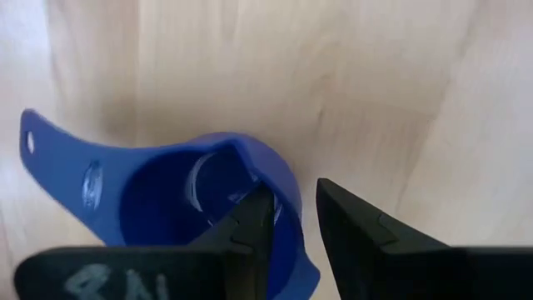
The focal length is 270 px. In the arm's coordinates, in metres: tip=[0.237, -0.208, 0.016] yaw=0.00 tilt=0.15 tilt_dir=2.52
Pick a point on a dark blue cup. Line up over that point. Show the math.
Dark blue cup: pixel (184, 204)
Going straight down, the gripper lands at: (292, 178)
Error right in the picture ≈ -0.051 m
Error up in the picture ≈ -0.013 m
Picture right, in the arm's axes = (cos(yaw), sin(yaw)) = (cos(0.00), sin(0.00)) = (1.000, 0.000)
Picture up, in the arm's axes = (-sin(yaw), cos(yaw)) = (0.000, 1.000)
Move = error right × picture right + error up × picture up = -0.051 × (1.000, 0.000) + (-0.013) × (0.000, 1.000) = (-0.051, -0.013) m
Goal = tip + move = (0.237, -0.208) + (-0.051, -0.013) = (0.186, -0.221) m
Length of the move = √((-0.051)² + (-0.013)²) = 0.053 m
Lined up to begin with (within 0.02 m)? 0.053 ≥ 0.02, so no
